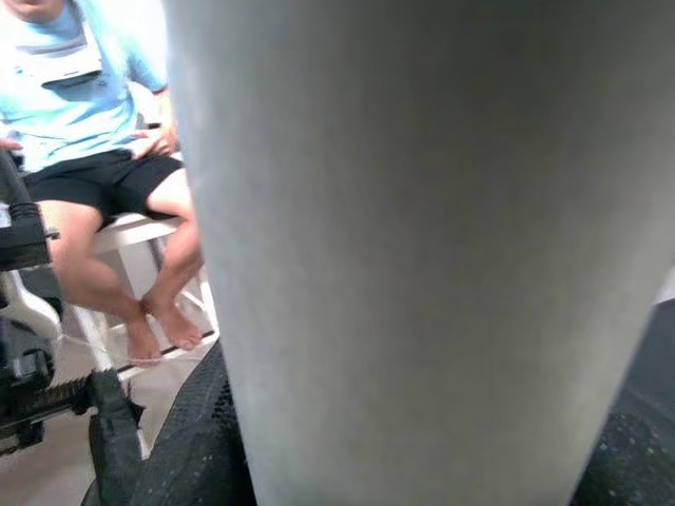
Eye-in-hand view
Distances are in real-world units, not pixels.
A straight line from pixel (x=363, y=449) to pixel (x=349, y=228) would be 3.3 cm long.
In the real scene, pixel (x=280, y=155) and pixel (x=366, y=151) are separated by 1.0 cm, point to point.
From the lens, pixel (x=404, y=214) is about 4.9 cm away.
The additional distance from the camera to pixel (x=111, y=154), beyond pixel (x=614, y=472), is 98.7 cm.
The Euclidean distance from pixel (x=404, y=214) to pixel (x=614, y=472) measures 5.3 cm.
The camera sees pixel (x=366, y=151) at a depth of 4.8 cm.
